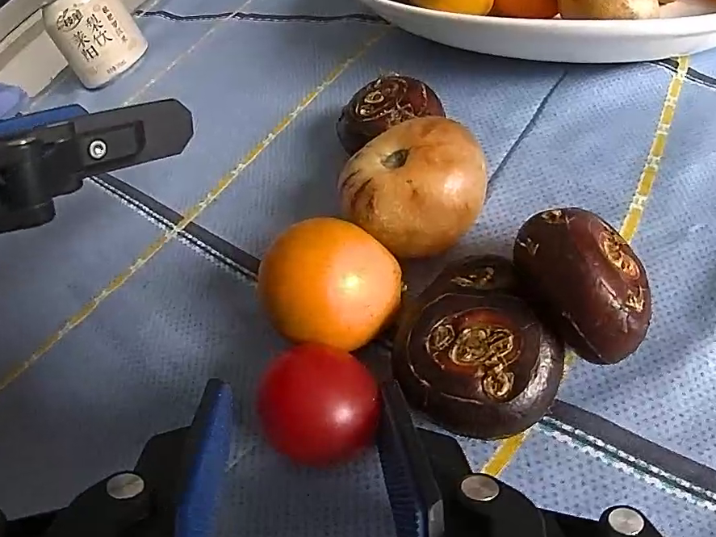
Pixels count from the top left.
Would the red tomato at (318, 400) make it through a 2 inches-wide passage? Reply YES or NO. Answer: YES
How far is the white plate at (699, 21) located from the dark brown fruit at (583, 276), in inches? Answer: 4.9 inches
Of the dark brown fruit at (583, 276) and the white plate, which is a longer way from the camera? Answer: The white plate
